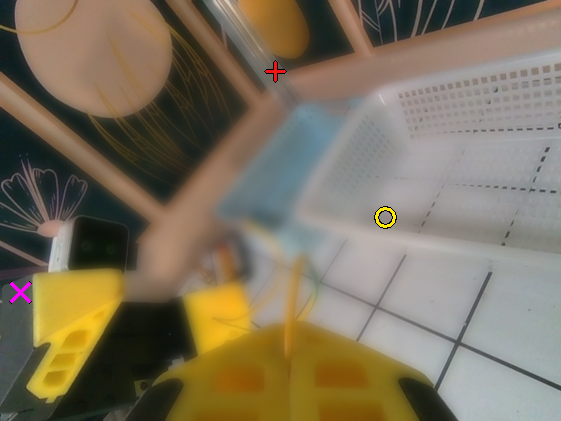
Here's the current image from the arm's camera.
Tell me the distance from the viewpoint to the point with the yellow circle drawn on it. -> 49.5 centimeters
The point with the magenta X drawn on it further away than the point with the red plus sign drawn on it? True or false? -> False
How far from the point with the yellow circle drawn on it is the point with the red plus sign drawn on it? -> 49.2 centimeters
